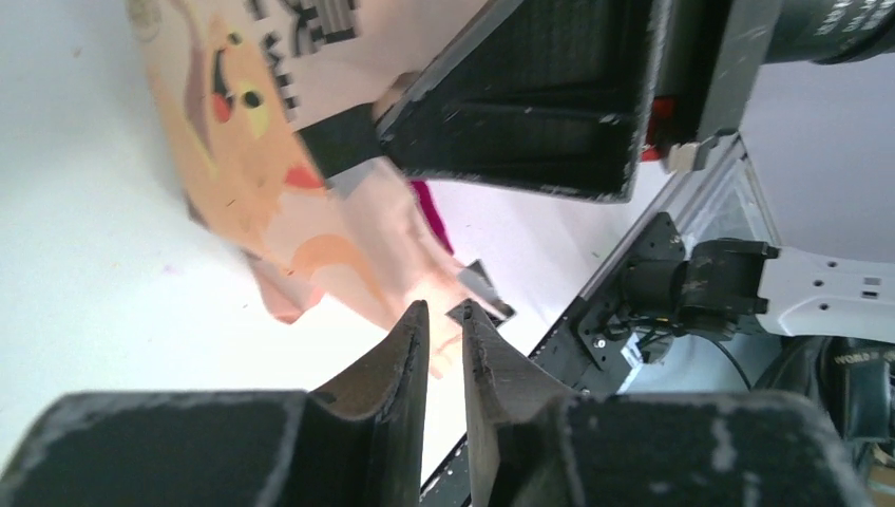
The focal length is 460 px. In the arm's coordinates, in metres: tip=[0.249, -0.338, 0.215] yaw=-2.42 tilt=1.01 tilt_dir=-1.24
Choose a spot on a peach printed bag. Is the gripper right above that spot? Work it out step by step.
Peach printed bag: pixel (271, 71)
Going straight down, the gripper lands at: (300, 286)
Gap right in the image ~ -0.050 m
Gap up in the image ~ 0.076 m
Image right, in the arm's axes = (cos(yaw), sin(yaw)) = (cos(-2.42), sin(-2.42)) = (-0.751, -0.661)
Image up, in the arm's axes = (-sin(yaw), cos(yaw)) = (0.661, -0.751)
Move = gap right * image right + gap up * image up = -0.050 * (-0.751, -0.661) + 0.076 * (0.661, -0.751) = (0.088, -0.024) m
Target = tip + move = (0.249, -0.338) + (0.088, -0.024) = (0.337, -0.362) m
Length of the move = sqrt(0.088**2 + (-0.024)**2) = 0.091 m
Lined up (within 0.02 m)? 0.091 >= 0.02, so no
